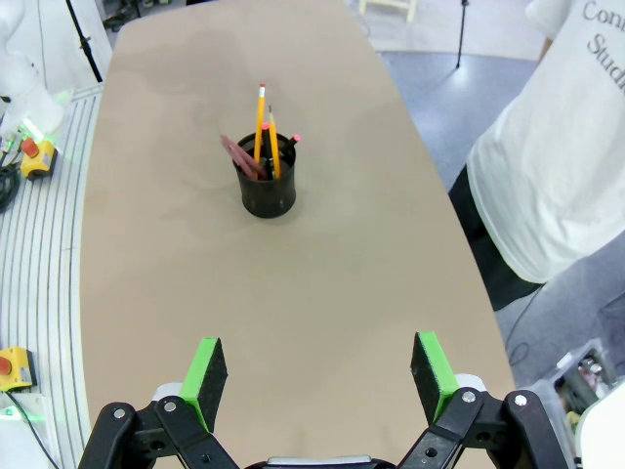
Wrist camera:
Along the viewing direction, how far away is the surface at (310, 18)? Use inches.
~29.3 inches.
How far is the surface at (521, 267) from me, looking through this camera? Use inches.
~24.3 inches.
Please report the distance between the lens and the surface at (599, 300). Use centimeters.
~147.2 centimeters.
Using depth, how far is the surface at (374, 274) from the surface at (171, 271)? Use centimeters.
~28.9 centimeters.
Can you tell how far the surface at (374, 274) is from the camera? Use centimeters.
~49.2 centimeters.
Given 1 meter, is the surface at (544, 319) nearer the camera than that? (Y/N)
N.
